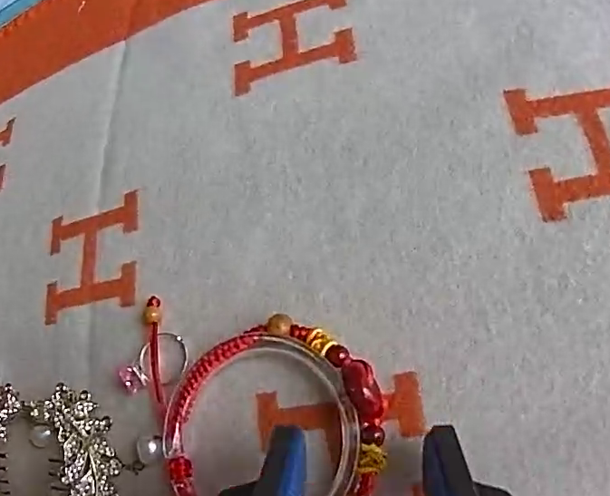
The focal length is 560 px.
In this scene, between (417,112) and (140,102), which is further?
(140,102)

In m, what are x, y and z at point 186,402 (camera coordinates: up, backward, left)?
(-0.044, -0.155, 0.035)

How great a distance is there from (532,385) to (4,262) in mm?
208

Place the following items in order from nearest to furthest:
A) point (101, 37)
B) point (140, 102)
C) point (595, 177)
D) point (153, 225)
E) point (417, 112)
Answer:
point (595, 177)
point (417, 112)
point (153, 225)
point (140, 102)
point (101, 37)

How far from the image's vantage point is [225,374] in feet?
0.511

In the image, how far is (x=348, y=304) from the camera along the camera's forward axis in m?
0.149

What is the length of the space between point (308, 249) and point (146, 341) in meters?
0.060

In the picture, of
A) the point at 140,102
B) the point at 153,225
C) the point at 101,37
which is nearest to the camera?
the point at 153,225

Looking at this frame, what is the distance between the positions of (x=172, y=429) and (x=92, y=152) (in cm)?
11.9

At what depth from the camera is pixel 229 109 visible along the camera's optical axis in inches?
7.53

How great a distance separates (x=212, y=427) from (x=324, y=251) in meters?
0.060

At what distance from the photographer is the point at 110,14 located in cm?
24.9

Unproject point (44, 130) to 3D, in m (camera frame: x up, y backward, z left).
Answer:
(0.056, -0.235, 0.122)

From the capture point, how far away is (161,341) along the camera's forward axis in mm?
168

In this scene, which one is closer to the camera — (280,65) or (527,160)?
(527,160)

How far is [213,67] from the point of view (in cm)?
20.3

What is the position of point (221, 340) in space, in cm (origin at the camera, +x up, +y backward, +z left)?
(-2.7, -16.0, 2.5)

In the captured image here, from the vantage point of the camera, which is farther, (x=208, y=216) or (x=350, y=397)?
(x=208, y=216)

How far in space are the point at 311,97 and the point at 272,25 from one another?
43mm

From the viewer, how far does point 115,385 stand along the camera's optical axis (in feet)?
0.556

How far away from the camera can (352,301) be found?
149 millimetres

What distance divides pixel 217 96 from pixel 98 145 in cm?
5.7

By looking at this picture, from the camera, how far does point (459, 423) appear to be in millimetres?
127
